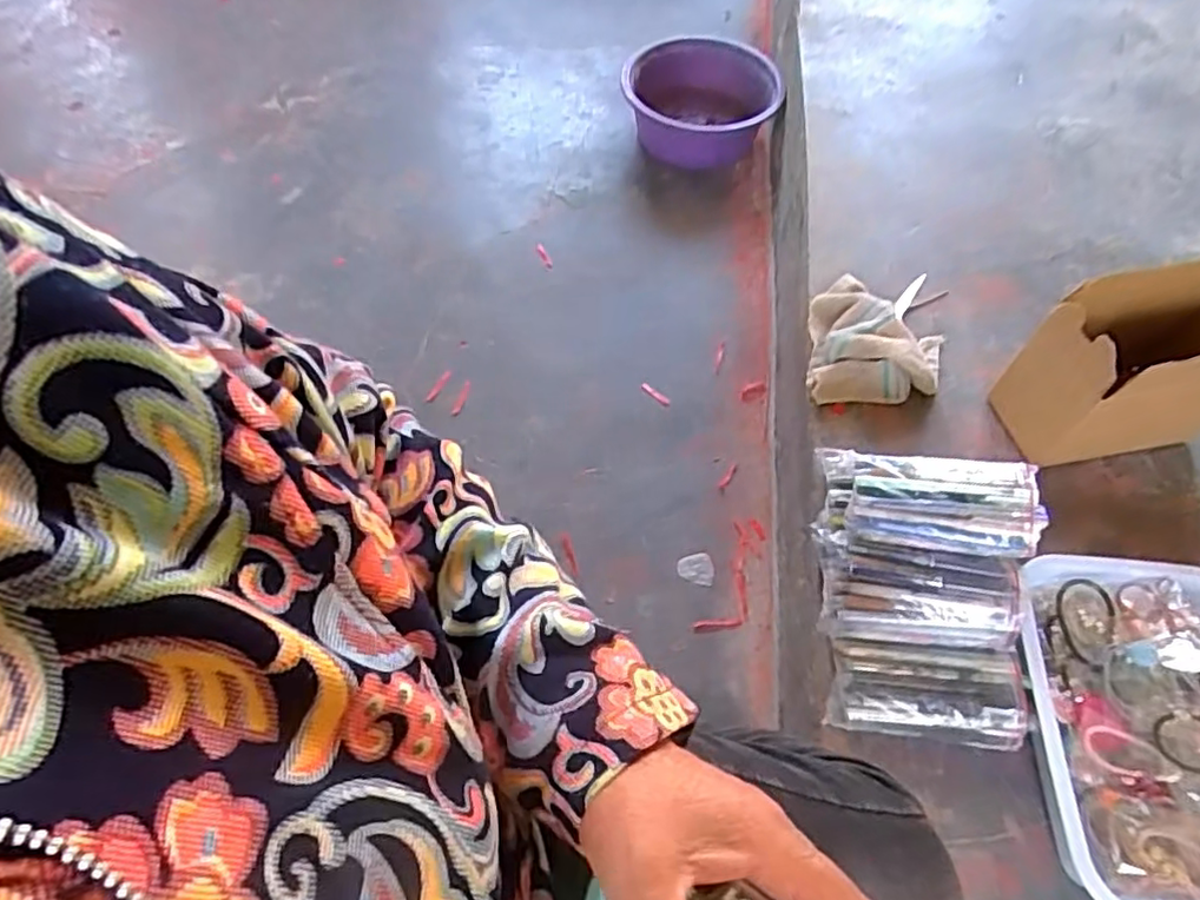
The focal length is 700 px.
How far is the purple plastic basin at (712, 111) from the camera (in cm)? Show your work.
Opposite edges: (621, 88), (784, 88)
Real span ≈ 28.8 cm
Apparent span = 784 − 621 = 163 px
Distance from the camera = focal length × real span ÷ apparent span = 700 × 28.8 ÷ 163 = 123.7 cm
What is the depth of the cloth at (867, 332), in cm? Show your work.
Opposite edges: (810, 339), (944, 339)
Real span ≈ 15.6 cm
Apparent span = 944 − 810 = 134 px
Distance from the camera = focal length × real span ÷ apparent span = 700 × 15.6 ÷ 134 = 81.5 cm
